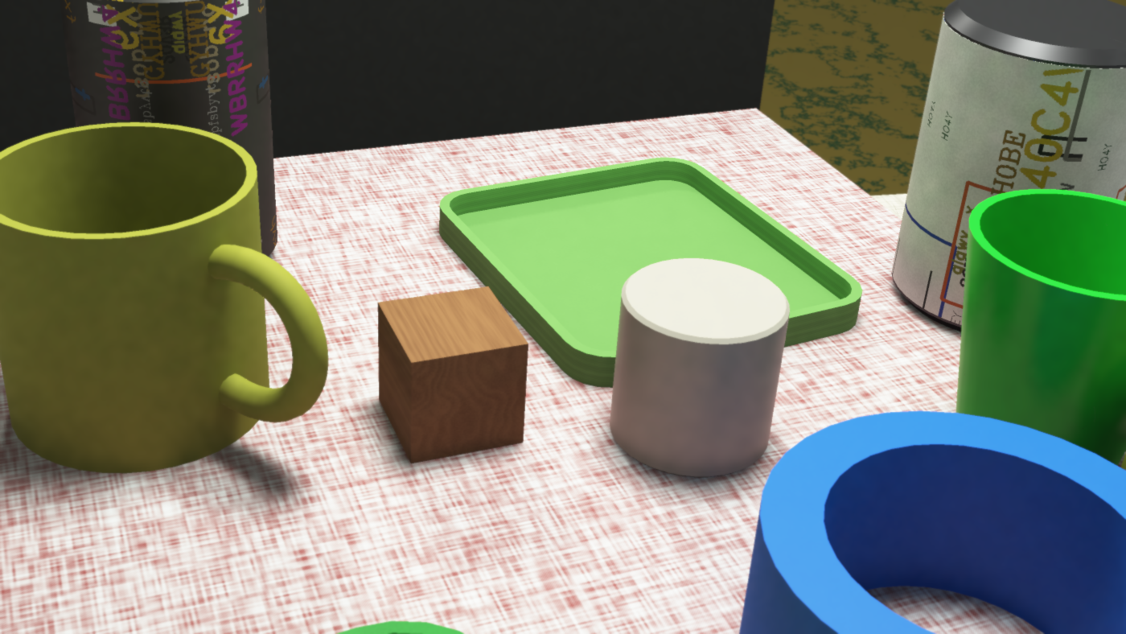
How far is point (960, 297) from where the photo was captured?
0.493 metres

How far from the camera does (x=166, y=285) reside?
378 mm

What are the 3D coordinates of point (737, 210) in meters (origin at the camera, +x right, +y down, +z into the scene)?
(0.071, -0.043, 0.563)

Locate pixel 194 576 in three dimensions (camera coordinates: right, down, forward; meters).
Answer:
(-0.098, 0.069, 0.368)

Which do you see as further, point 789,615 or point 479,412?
point 479,412

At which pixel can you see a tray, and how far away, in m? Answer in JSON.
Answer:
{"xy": [616, 231], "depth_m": 0.550}

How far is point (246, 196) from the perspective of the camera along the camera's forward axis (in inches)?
15.46

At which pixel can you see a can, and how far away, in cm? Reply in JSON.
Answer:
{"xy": [1009, 128], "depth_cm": 45.8}

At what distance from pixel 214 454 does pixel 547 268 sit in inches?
6.16

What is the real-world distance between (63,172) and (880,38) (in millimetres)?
3387

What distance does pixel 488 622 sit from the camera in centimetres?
35.9

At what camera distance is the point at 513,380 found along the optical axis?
415 mm

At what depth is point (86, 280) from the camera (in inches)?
14.61

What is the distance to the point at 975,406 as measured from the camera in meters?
0.420

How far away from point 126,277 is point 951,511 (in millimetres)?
229

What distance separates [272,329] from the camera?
18.78 inches

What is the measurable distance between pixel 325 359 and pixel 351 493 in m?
0.044

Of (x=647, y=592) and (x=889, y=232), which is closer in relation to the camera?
(x=647, y=592)
